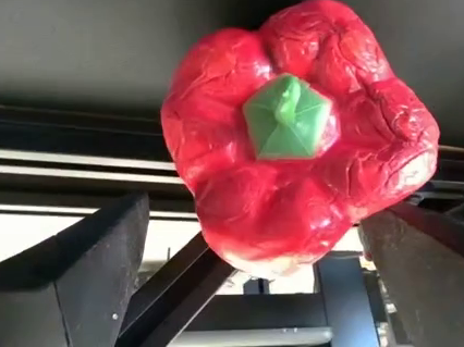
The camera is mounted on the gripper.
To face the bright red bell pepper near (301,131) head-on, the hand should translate 0 centimetres right and 3 centimetres up.
